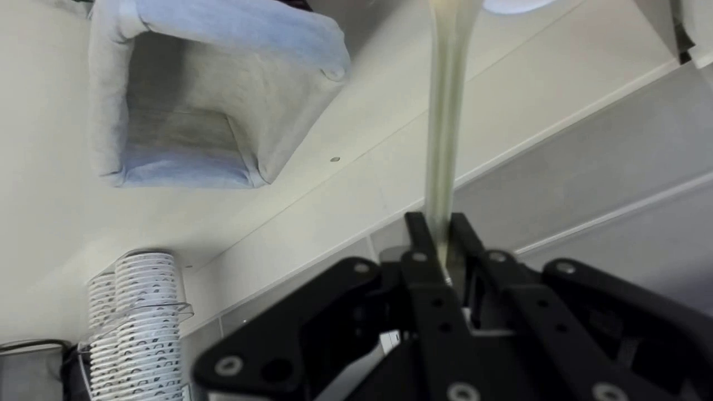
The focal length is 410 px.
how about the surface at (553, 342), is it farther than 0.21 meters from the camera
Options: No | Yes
No
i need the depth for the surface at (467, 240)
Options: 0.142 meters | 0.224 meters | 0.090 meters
0.142 meters
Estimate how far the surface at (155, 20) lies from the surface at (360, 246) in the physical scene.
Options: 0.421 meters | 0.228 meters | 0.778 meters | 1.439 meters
0.421 meters
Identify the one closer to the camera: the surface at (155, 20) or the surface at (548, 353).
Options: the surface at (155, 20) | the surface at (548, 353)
the surface at (548, 353)
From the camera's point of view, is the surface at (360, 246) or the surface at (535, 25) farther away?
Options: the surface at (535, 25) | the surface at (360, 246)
the surface at (360, 246)
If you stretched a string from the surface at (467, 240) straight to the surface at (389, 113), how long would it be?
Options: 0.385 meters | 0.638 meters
0.385 meters
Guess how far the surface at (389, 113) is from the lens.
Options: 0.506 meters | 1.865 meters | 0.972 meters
0.506 meters
